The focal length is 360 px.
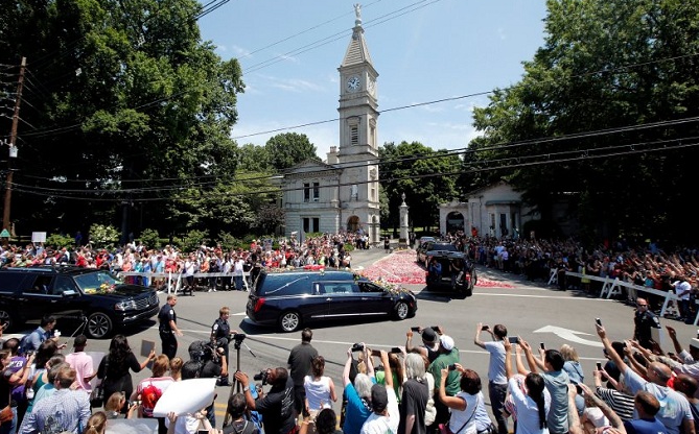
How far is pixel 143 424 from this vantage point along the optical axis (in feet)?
12.1

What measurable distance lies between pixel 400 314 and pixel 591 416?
28.2ft

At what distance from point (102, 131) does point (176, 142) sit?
6.20 m

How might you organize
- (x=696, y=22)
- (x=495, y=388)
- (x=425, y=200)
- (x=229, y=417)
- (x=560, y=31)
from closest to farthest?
1. (x=229, y=417)
2. (x=495, y=388)
3. (x=696, y=22)
4. (x=560, y=31)
5. (x=425, y=200)

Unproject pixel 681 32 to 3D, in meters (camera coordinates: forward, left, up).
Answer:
(19.77, -18.55, 10.30)

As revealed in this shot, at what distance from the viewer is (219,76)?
39.0m

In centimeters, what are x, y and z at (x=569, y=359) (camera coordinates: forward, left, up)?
(506, -312, -201)

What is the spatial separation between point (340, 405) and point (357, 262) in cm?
2335

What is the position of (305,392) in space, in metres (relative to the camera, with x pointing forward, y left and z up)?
(5.05, 0.62, -2.48)

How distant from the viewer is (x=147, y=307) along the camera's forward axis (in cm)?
1081

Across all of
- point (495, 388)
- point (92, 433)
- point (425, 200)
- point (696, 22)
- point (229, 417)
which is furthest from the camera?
point (425, 200)

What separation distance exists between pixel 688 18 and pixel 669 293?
17.6 metres

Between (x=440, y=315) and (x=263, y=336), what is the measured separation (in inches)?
245

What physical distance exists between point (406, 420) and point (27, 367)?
5.31m

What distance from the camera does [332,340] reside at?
996cm

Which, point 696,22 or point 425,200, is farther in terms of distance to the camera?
point 425,200

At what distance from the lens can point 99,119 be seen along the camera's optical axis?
26967 mm

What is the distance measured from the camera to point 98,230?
2990 centimetres

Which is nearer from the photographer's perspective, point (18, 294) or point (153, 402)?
point (153, 402)

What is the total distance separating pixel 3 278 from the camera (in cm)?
1070

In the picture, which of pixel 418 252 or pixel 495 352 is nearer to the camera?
pixel 495 352

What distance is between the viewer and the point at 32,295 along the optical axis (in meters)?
10.2

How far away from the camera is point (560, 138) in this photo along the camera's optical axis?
1265cm
